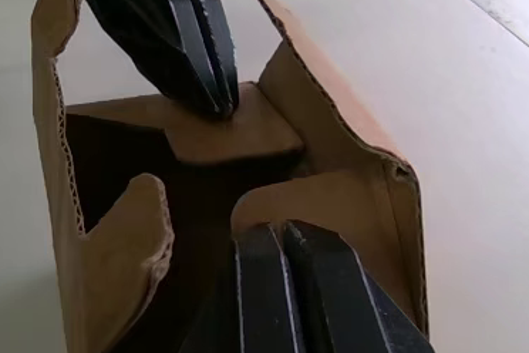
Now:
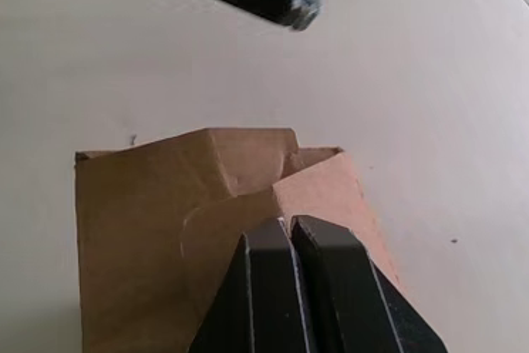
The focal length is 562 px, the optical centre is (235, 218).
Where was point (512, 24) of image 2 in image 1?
out of view
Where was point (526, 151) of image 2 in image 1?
[454, 98]
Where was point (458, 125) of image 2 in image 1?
[390, 86]
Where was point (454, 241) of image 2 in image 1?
hidden
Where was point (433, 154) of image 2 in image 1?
[368, 111]
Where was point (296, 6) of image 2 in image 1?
moved
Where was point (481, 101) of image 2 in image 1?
[409, 64]
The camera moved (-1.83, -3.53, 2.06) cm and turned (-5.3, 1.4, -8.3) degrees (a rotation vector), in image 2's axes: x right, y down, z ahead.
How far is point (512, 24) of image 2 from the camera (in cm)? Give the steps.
Same point in image 1: out of view, so can't triangulate
Depth: about 28.1 cm
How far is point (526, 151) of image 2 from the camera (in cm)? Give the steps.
Same point in image 1: (454, 98)
Lens distortion: small
Corrected for the turn = (454, 98) rotated by (5.3, -1.4, 8.3) degrees = (462, 77)
Parallax in y = 77 - 151 = -74 px
Pixels from centre = 77 - 218 = -141 px
Depth = (focal length * move down - pixels from centre * move ahead) / parallax = (562 * (-3.53) - (-141) * 2.06) / (-74) = (-1983.86 - (-290.46)) / (-74) = -1693.4 / (-74) = 22.9 cm
